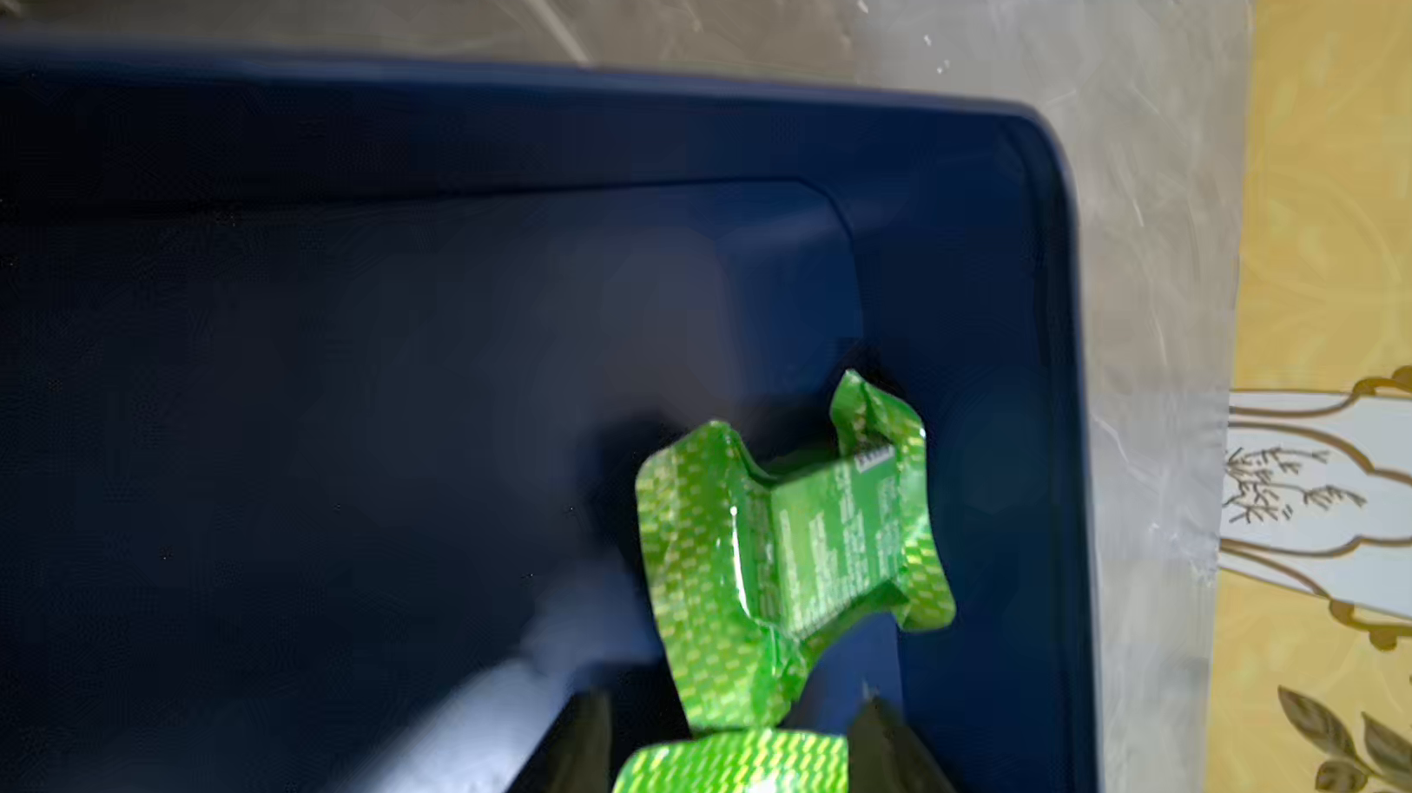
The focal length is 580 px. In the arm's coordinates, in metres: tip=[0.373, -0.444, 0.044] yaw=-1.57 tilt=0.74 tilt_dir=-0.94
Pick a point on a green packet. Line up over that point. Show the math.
Green packet: pixel (775, 556)
Going straight down, the gripper lands at: (619, 644)
Error right in the image ≈ 0.026 m
Error up in the image ≈ 0.019 m
Image right, in the arm's axes = (cos(yaw), sin(yaw)) = (cos(-1.57), sin(-1.57)) = (0.001, -1.000)
Image up, in the arm's axes = (-sin(yaw), cos(yaw)) = (1.000, 0.001)
Move = error right · image right + error up · image up = 0.026 · (0.001, -1.000) + 0.019 · (1.000, 0.001) = (0.019, -0.026) m
Goal = tip + move = (0.373, -0.444) + (0.019, -0.026) = (0.392, -0.470) m
Distance to move = √(0.019² + (-0.026)²) = 0.032 m
Lined up before moving (within 0.02 m)? 0.032 ≥ 0.02, so no
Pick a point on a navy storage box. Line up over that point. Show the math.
Navy storage box: pixel (312, 324)
Going straight down, the gripper lands at: (619, 644)
Error right in the image ≈ -0.051 m
Error up in the image ≈ 0.062 m
Image right, in the arm's axes = (cos(yaw), sin(yaw)) = (cos(-1.57), sin(-1.57)) = (0.001, -1.000)
Image up, in the arm's axes = (-sin(yaw), cos(yaw)) = (1.000, 0.001)
Move = error right · image right + error up · image up = -0.051 · (0.001, -1.000) + 0.062 · (1.000, 0.001) = (0.062, 0.051) m
Goal = tip + move = (0.373, -0.444) + (0.062, 0.051) = (0.435, -0.393) m
Distance to move = √(0.062² + 0.051²) = 0.080 m
Lined up before moving (within 0.02 m)? 0.080 ≥ 0.02, so no
